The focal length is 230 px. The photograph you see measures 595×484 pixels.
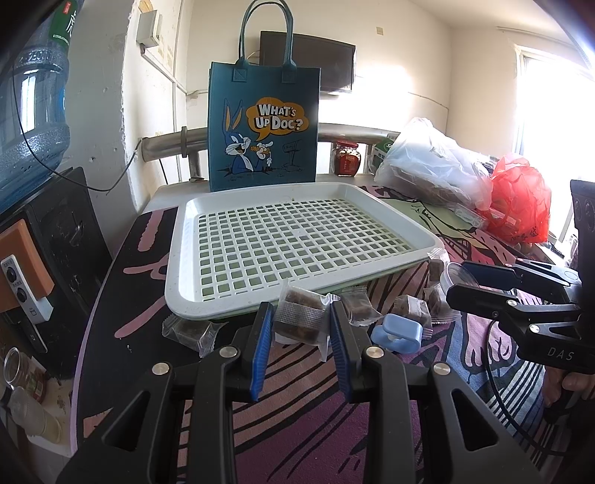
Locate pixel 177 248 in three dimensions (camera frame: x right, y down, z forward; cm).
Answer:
(-12.6, -0.1, 21.5)

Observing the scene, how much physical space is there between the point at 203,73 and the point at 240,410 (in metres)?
1.719

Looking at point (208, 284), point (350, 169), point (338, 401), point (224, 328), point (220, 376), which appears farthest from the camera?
point (350, 169)

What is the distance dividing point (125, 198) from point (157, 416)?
0.489m

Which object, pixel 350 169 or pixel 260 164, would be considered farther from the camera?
pixel 350 169

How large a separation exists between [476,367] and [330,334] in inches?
6.36

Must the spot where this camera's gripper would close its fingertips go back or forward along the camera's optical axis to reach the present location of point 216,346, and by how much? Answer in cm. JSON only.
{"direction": "forward", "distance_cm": 3.5}

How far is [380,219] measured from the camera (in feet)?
1.158

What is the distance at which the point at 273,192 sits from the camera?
38.3 centimetres

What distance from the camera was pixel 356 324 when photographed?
0.180 metres

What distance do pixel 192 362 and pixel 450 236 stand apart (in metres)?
0.422

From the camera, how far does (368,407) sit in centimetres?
12.8

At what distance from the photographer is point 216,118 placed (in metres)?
0.401

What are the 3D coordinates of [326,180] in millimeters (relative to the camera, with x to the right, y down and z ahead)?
(72, -182, 581)

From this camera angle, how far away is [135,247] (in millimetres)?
271

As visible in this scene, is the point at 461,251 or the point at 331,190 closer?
the point at 461,251

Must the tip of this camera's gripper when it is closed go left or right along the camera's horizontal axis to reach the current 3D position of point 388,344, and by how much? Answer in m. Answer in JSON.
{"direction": "right", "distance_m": 0.074}

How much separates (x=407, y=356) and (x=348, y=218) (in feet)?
0.776

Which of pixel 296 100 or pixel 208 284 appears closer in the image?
pixel 208 284

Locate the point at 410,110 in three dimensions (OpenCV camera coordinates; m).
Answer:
(1.087, -1.355, 1.725)

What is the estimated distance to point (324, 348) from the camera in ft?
0.397

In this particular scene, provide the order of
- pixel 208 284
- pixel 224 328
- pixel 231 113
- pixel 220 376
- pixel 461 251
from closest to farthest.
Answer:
1. pixel 220 376
2. pixel 224 328
3. pixel 208 284
4. pixel 461 251
5. pixel 231 113

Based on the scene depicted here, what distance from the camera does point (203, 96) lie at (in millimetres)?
1176

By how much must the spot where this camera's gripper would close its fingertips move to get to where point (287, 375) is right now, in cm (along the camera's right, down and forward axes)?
(-0.8, 5.8, 2.0)

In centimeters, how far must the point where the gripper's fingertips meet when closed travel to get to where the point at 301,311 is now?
1.6

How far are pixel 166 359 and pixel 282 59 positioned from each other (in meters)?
1.689

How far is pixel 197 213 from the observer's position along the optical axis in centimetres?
33.8
